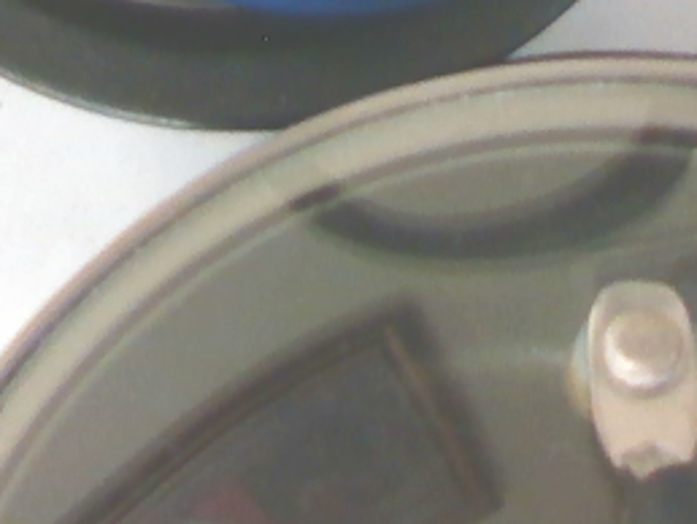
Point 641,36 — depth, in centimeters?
36.9 cm
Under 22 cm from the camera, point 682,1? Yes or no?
No
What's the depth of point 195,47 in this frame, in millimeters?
355 mm
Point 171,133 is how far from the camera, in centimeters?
35.4 cm
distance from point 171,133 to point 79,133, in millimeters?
20 mm
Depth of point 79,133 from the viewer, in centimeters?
35.2 cm
